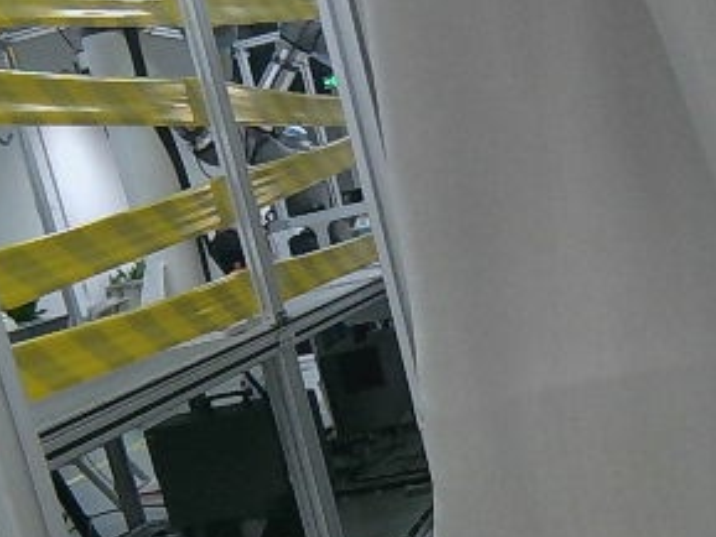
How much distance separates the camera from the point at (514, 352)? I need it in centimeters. The depth is 99.9 centimeters.
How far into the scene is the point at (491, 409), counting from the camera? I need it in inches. I'd estimate 39.4 inches.
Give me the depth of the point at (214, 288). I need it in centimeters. Around 215.5 centimeters.
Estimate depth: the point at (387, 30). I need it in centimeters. The point at (387, 30) sits about 98.6 centimeters away.
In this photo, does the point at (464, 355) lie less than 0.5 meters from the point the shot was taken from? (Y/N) N
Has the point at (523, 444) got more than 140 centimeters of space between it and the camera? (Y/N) N
